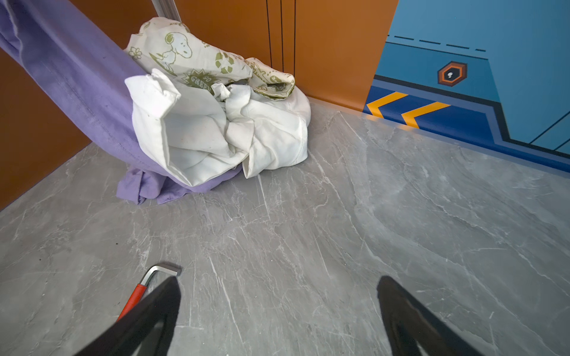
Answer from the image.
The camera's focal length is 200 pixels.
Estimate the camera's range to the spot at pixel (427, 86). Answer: 418 mm
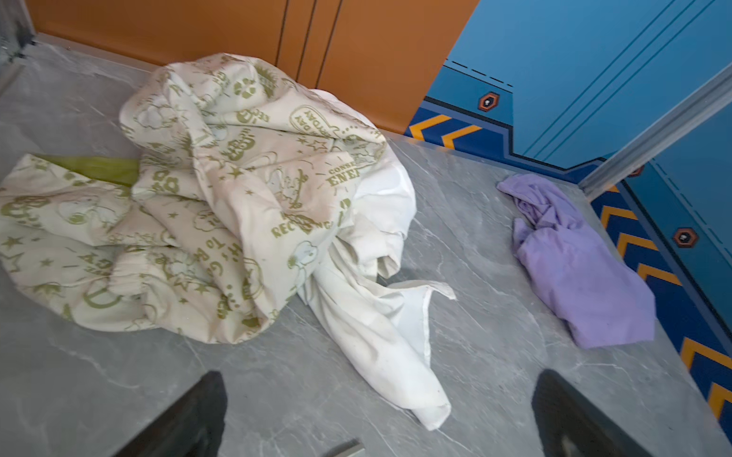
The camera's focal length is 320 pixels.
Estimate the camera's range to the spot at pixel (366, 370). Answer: 344 mm
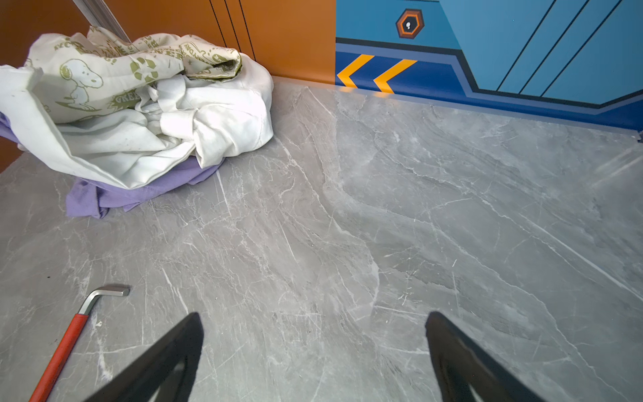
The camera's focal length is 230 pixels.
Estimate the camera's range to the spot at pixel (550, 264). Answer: 289 mm
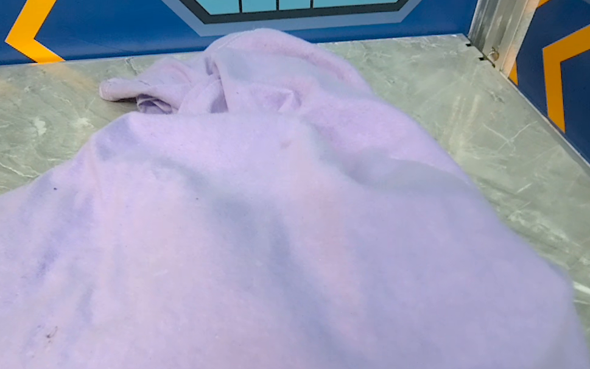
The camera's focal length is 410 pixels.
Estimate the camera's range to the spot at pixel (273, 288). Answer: 126 mm
